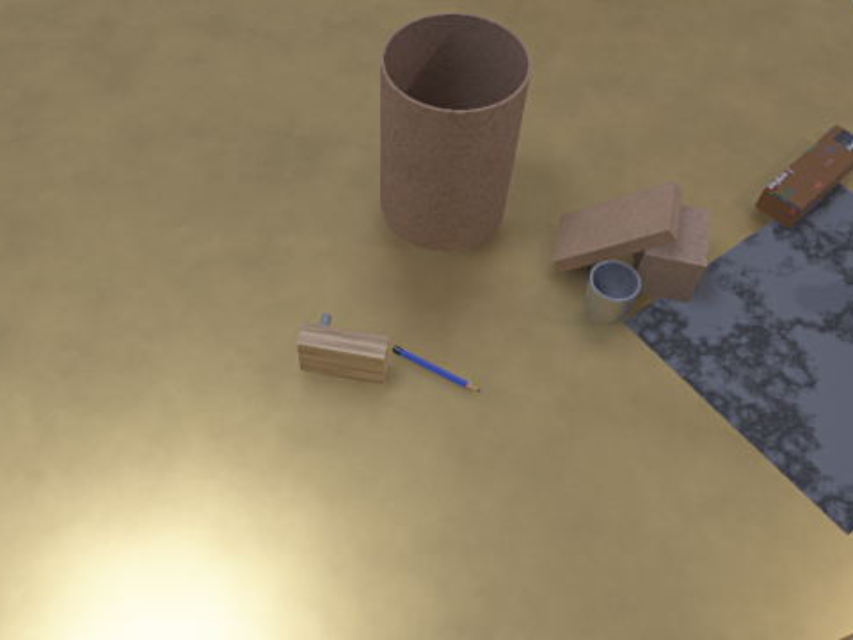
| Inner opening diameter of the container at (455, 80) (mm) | 123 |
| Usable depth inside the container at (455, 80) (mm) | 174 |
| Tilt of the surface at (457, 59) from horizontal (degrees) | 90 |
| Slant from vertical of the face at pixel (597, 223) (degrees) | 50 |
